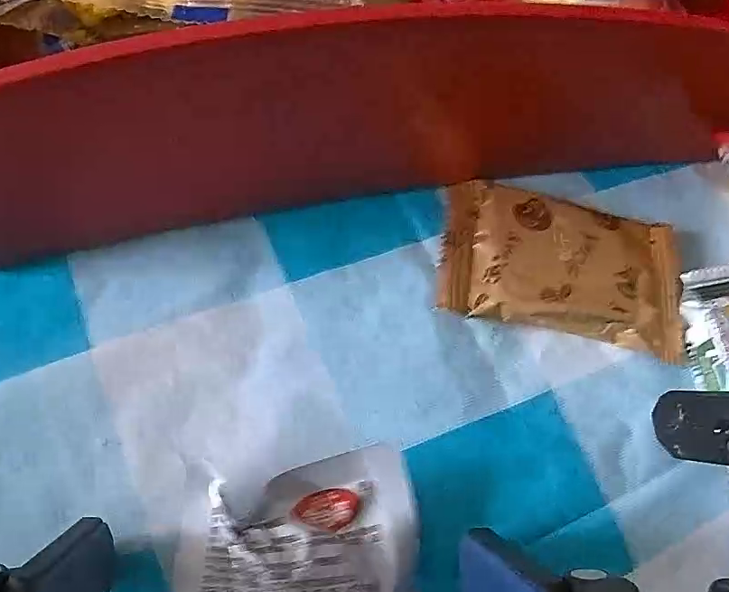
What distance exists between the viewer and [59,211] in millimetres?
161

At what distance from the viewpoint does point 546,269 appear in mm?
184

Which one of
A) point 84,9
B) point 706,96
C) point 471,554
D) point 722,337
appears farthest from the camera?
point 706,96

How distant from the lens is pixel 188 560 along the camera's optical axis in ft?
0.47

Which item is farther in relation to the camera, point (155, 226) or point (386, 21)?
point (155, 226)

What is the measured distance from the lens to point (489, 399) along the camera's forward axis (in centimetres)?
17.2

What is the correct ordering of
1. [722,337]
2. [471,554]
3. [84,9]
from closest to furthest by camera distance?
[471,554], [84,9], [722,337]

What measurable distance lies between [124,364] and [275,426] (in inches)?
1.65

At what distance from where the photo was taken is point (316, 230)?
191 millimetres

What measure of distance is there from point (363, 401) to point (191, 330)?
4.8 cm

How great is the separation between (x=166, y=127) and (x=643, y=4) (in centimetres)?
16.2

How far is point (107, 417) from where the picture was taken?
0.16 meters

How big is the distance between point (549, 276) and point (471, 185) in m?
0.04

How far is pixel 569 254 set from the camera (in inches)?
7.39

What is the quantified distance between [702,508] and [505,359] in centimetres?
7.1

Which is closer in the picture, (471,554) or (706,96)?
(471,554)

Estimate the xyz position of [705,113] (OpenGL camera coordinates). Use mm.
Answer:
(116, 64, -203)

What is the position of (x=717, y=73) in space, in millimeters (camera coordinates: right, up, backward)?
(112, 73, -185)

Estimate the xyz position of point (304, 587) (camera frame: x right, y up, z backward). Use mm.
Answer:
(-13, -65, -141)

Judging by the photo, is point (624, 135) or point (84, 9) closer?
point (84, 9)

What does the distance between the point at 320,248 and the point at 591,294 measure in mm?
77

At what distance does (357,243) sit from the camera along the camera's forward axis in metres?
0.19

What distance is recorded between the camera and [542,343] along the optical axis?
0.598 ft
